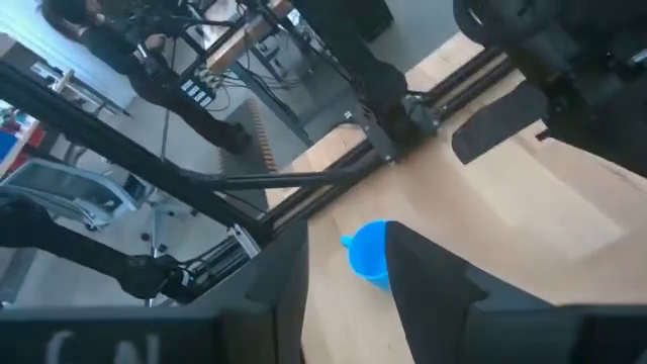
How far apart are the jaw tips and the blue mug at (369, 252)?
~0.42 m.
